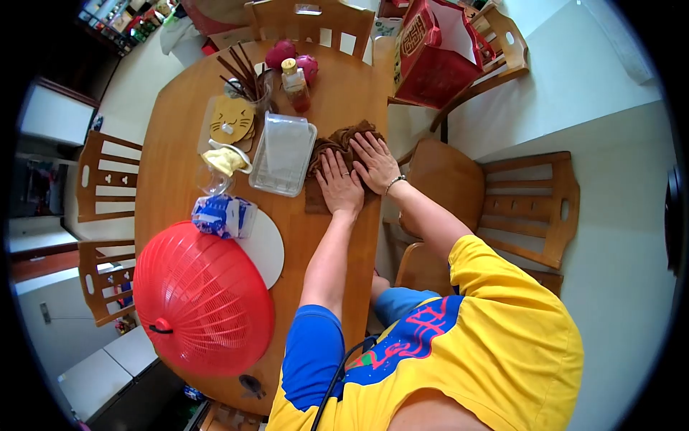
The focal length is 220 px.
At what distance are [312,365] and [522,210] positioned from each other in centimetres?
92.9

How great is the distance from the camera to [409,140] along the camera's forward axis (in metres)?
1.582

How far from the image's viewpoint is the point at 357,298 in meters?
0.564

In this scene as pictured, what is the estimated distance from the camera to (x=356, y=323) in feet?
1.849

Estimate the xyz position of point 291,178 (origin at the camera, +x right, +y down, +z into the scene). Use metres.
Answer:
(-0.136, -0.101, 0.529)

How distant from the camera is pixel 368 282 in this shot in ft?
1.849

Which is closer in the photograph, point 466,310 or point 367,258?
point 466,310

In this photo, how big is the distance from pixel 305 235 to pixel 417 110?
4.445 feet

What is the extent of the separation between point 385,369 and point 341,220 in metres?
0.313

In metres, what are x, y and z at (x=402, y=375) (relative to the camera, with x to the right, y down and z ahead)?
(0.066, 0.184, 0.204)

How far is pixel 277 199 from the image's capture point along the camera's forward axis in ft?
1.809

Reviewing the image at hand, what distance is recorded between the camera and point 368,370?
9.98 inches

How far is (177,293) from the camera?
13.98 inches

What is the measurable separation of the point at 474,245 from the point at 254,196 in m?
0.523

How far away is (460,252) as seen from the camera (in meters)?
0.334

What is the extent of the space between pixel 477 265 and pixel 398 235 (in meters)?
1.043

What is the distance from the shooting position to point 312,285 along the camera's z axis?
0.337 m

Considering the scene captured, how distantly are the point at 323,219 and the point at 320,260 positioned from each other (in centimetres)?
19.0

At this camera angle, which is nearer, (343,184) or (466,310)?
(466,310)

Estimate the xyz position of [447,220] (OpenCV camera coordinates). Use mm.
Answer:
(190, 2, 384)
